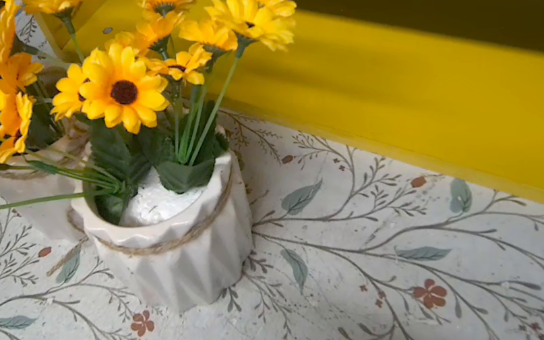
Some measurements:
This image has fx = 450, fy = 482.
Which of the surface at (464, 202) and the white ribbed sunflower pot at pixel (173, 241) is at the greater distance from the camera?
The surface at (464, 202)

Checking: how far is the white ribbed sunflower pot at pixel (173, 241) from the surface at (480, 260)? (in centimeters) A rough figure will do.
About 17 cm

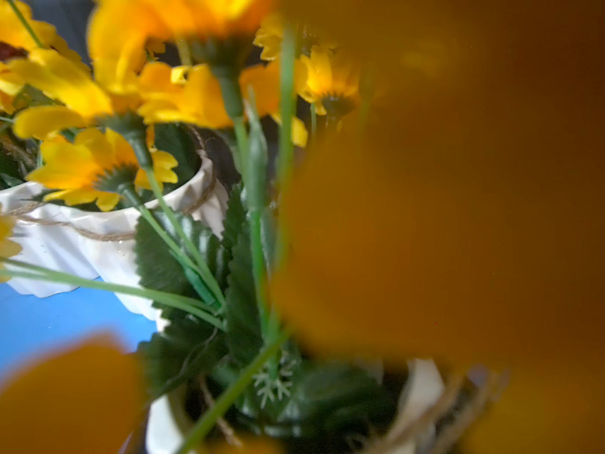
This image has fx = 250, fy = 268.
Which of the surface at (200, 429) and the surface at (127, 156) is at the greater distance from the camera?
The surface at (127, 156)

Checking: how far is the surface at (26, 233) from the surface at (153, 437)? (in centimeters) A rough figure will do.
About 22 cm

